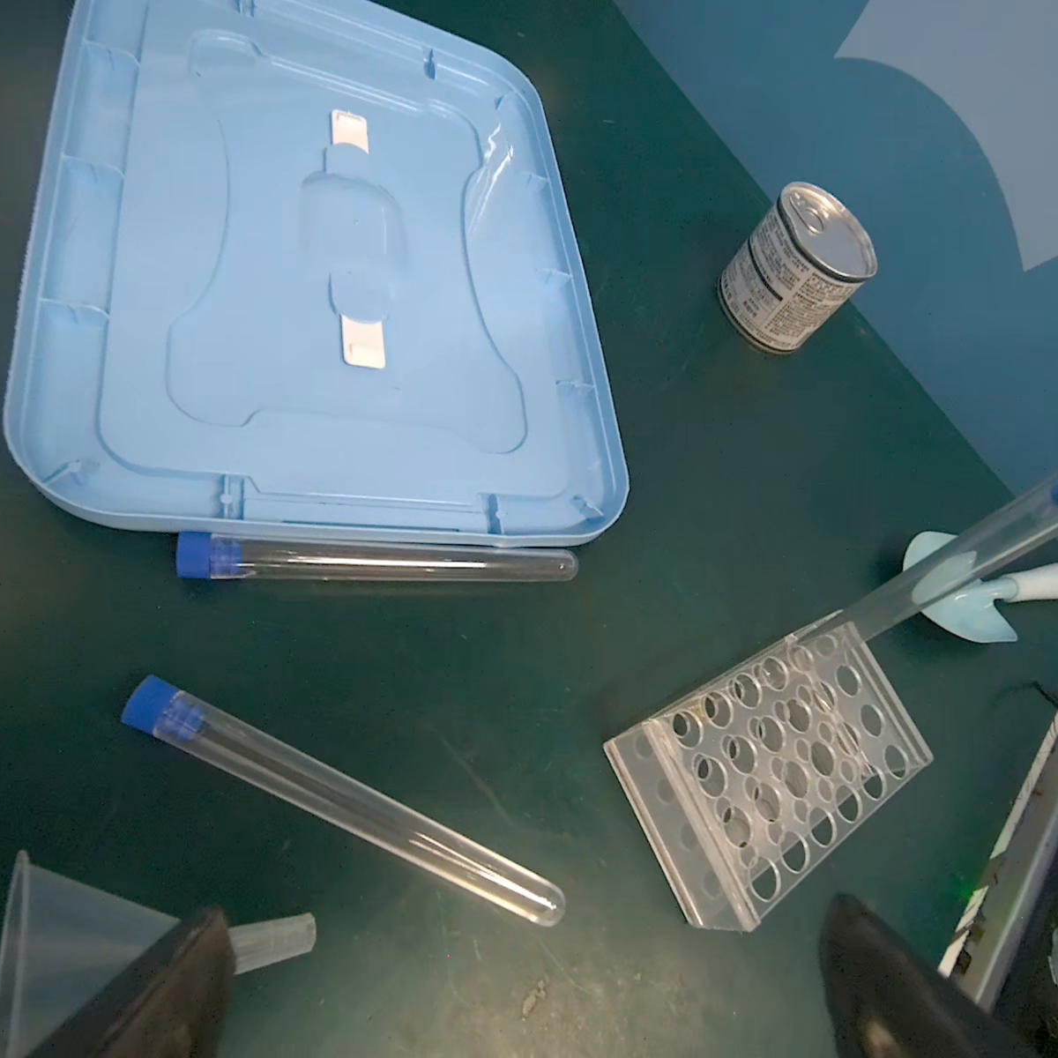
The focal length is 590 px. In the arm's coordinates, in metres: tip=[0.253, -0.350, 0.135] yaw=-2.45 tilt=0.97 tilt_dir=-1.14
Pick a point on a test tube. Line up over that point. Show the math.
Test tube: at (162, 711)
Spot straight below the gripper: (382, 916)
Offset right in the image ≈ -0.077 m
Offset up in the image ≈ 0.055 m
Image right, in the arm's axes = (cos(yaw), sin(yaw)) = (cos(-2.45), sin(-2.45)) = (-0.770, -0.638)
Image up, in the arm's axes = (-sin(yaw), cos(yaw)) = (0.638, -0.770)
Move = offset right × image right + offset up × image up = -0.077 × (-0.770, -0.638) + 0.055 × (0.638, -0.770) = (0.094, 0.007) m
New position = tip + move = (0.253, -0.350) + (0.094, 0.007) = (0.347, -0.343) m
Length of the move = √(0.094² + 0.007²) = 0.094 m
Lined up to begin with (within 0.02 m)? 0.094 ≥ 0.02, so no
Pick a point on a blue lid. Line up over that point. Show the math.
Blue lid: at (303, 218)
Spot straight below the gripper: (382, 916)
Offset right in the image ≈ -0.069 m
Offset up in the image ≈ 0.283 m
Image right, in the arm's axes = (cos(yaw), sin(yaw)) = (cos(-2.45), sin(-2.45)) = (-0.770, -0.638)
Image up, in the arm's axes = (-sin(yaw), cos(yaw)) = (0.638, -0.770)
Move = offset right × image right + offset up × image up = -0.069 × (-0.770, -0.638) + 0.283 × (0.638, -0.770) = (0.234, -0.174) m
New position = tip + move = (0.253, -0.350) + (0.234, -0.174) = (0.487, -0.524) m
Length of the move = √(0.234² + (-0.174)²) = 0.292 m
Lined up to begin with (within 0.02 m)? 0.292 ≥ 0.02, so no
